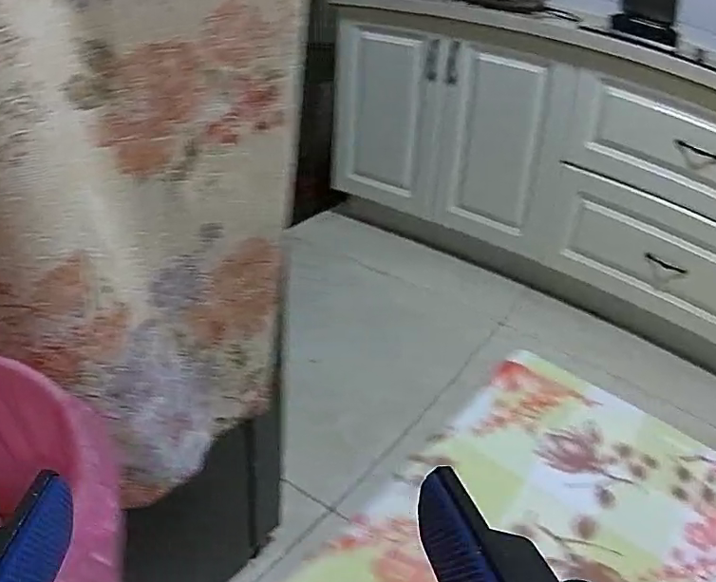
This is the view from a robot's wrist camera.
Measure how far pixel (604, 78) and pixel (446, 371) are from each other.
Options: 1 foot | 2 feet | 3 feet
3 feet
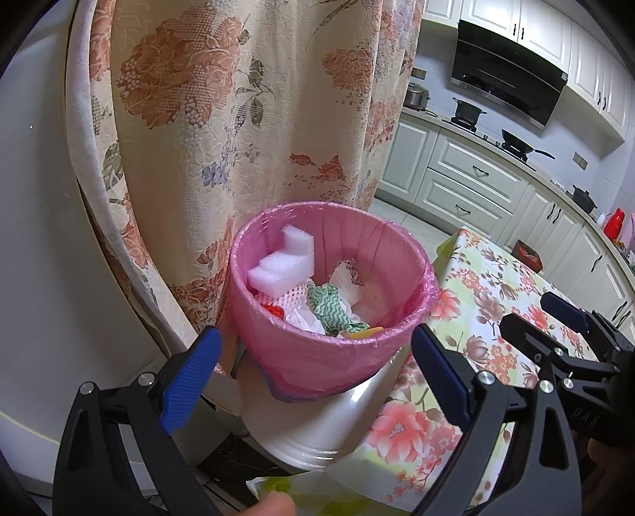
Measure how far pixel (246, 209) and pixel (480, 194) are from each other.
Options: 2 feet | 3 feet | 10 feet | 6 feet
6 feet
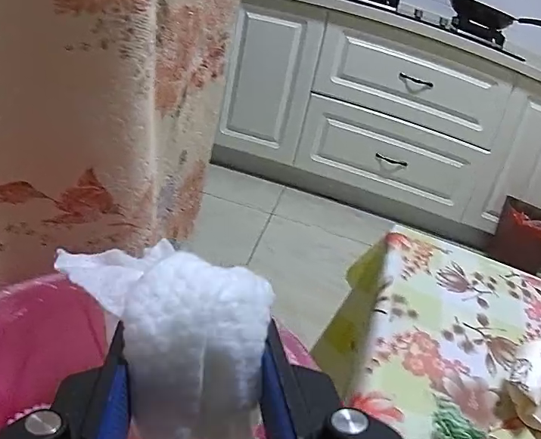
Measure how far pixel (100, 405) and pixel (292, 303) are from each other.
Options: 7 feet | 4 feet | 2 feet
4 feet
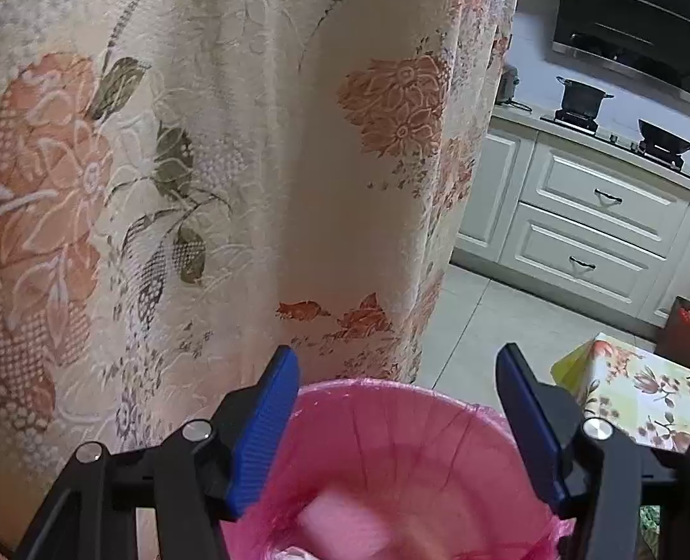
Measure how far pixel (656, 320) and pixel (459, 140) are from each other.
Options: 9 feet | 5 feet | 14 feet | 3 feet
5 feet
